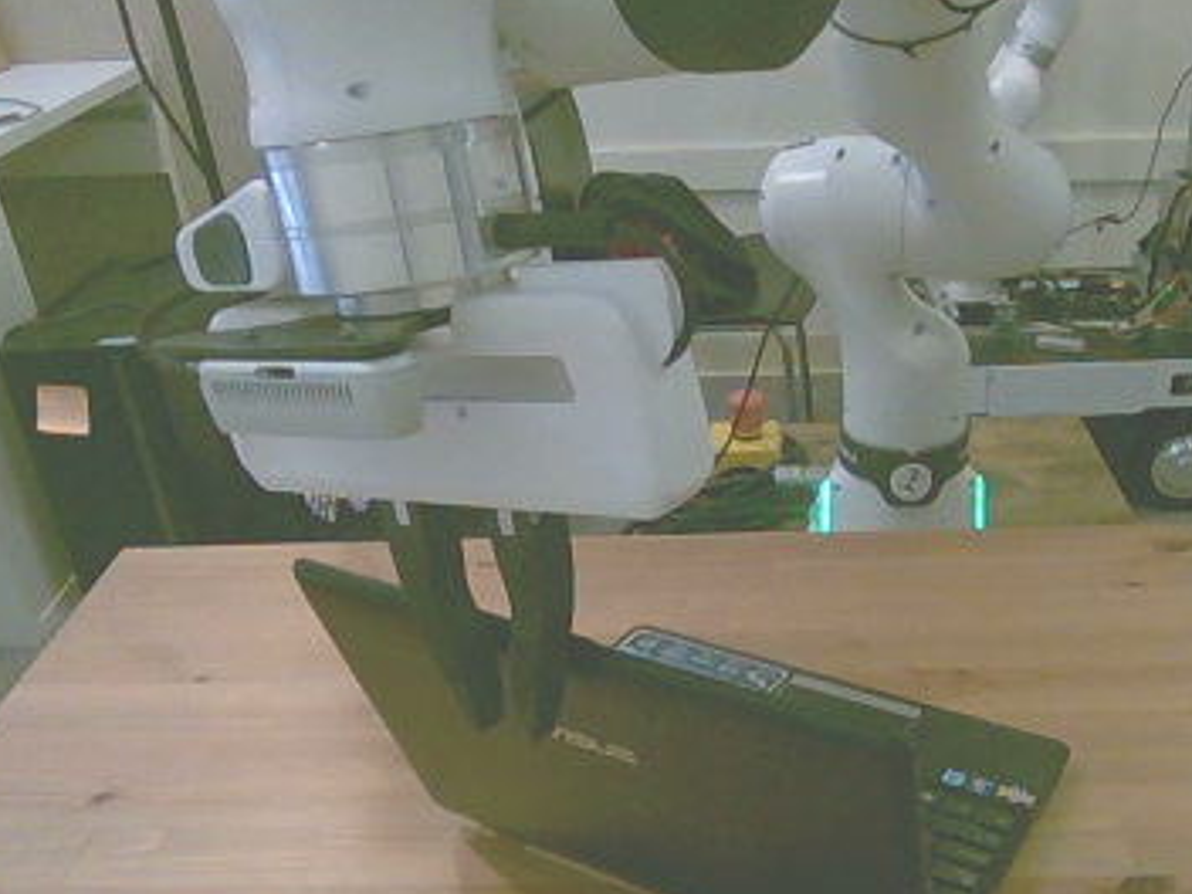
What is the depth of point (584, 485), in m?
0.423
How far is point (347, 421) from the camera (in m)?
0.466
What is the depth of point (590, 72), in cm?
46.1
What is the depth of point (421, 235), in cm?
39.9
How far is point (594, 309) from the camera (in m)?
0.393
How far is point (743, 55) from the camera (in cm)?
42.7
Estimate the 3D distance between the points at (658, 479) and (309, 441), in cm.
15.0
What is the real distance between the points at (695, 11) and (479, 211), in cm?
9.3
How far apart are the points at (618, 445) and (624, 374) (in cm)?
2.3
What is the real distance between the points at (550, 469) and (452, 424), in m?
0.041
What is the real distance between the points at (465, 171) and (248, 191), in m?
0.074
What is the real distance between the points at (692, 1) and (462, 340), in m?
0.127
